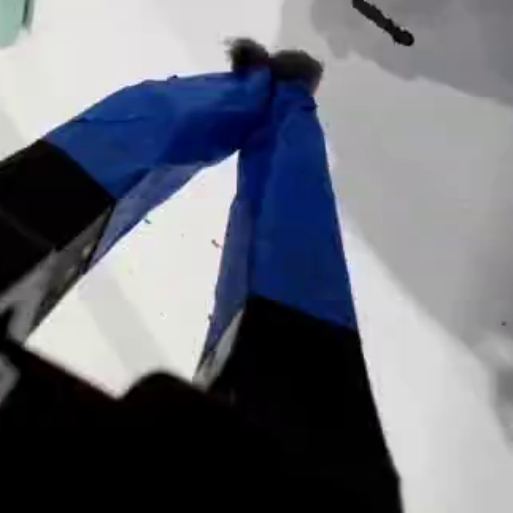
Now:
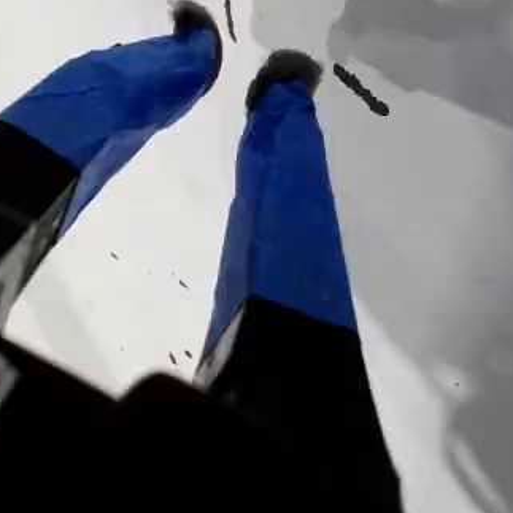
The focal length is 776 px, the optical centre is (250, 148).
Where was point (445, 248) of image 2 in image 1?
[483, 192]
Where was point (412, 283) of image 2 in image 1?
[449, 233]
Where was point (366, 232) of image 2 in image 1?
[397, 182]
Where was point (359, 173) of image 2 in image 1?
[386, 118]
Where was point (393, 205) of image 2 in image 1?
[424, 150]
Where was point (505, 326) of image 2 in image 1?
out of view
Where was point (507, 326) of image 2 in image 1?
out of view
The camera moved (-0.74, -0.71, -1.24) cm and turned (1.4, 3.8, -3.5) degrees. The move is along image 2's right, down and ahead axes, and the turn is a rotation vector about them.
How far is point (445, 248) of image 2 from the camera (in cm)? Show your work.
In image 1: (483, 192)
Lens distortion: small
Corrected for the turn = (483, 192) rotated by (-1.4, -3.8, 3.5) degrees = (425, 223)
Disparity in y = 223 - 248 = -25 px
Pixels from centre = 223 - 148 = 75 px
Depth = (focal length * move down - pixels from centre * move ahead) / disparity = (776 * (-0.71) - 75 * (-1.24)) / (-25) = (-550.96 - (-93)) / (-25) = -457.96 / (-25) = 18.3 cm
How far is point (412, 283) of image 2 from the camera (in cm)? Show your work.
In image 1: (449, 233)
Lens distortion: small
Corrected for the turn = (449, 233) rotated by (-1.4, -3.8, 3.5) degrees = (390, 261)
Disparity in x = 390 - 412 = -22 px
Pixels from centre = 390 - 250 = 140 px
Depth = (focal length * move right - pixels from centre * move ahead) / disparity = (776 * (-0.74) - 140 * (-1.24)) / (-22) = (-574.24 - (-173.6)) / (-22) = -400.64 / (-22) = 18.2 cm
